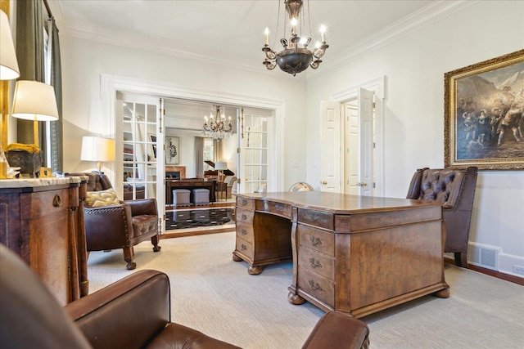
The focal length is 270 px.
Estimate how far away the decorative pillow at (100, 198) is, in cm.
291.8
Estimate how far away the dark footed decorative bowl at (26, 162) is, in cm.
153.5
